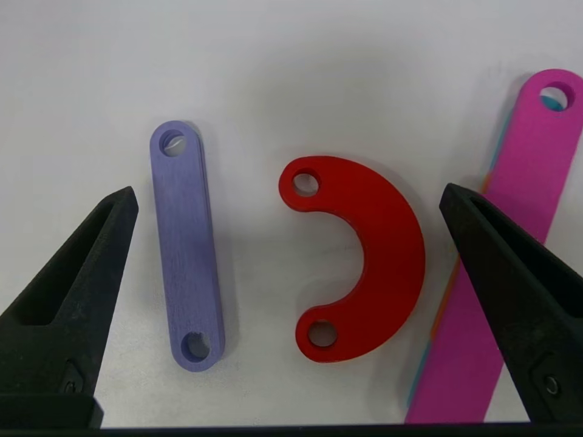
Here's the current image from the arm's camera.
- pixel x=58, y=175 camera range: 15 cm
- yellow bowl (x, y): not in view
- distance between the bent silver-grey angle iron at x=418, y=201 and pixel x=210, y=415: no bent silver-grey angle iron in this image
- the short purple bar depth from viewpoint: 13 cm
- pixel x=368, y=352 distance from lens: 13 cm
